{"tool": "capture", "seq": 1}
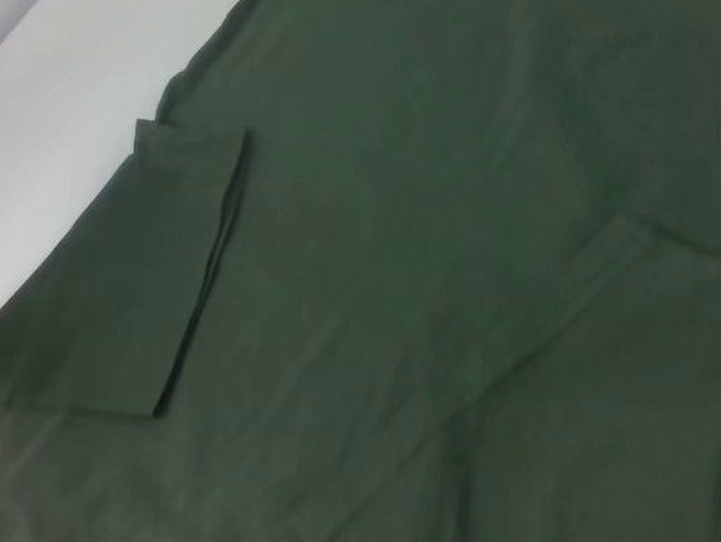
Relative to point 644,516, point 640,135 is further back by 8.8 centimeters.
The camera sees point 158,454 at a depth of 40.3 centimeters.
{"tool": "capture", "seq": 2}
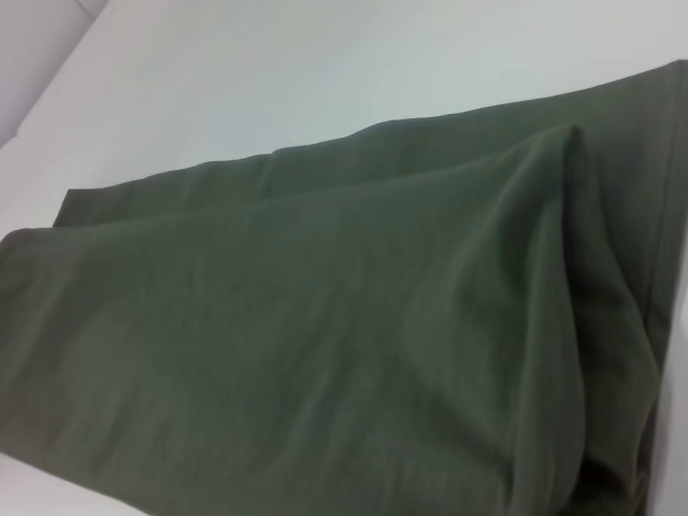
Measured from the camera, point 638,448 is 22.2 centimeters away.
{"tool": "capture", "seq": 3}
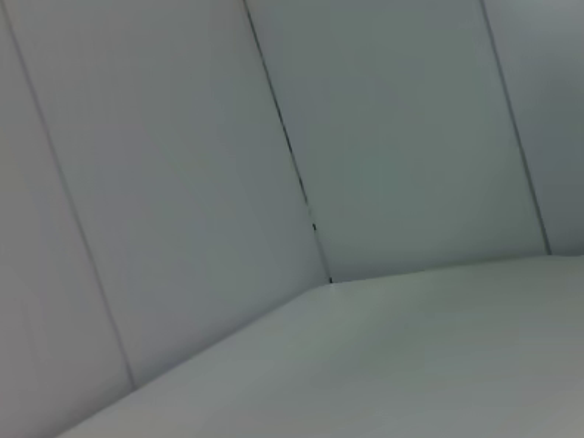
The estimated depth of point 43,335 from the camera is 103.5 centimeters.
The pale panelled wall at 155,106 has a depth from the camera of 118.6 centimeters.
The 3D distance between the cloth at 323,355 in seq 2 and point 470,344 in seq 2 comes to 8.0 centimeters.
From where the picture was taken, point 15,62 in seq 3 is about 105.2 centimeters away.
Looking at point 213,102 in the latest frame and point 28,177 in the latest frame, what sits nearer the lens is point 28,177 in the latest frame.
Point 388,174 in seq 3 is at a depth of 124.9 centimeters.
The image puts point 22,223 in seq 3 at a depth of 103.2 centimeters.
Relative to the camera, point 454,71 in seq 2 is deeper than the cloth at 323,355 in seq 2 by 8.1 centimeters.
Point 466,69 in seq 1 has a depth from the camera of 44.1 centimeters.
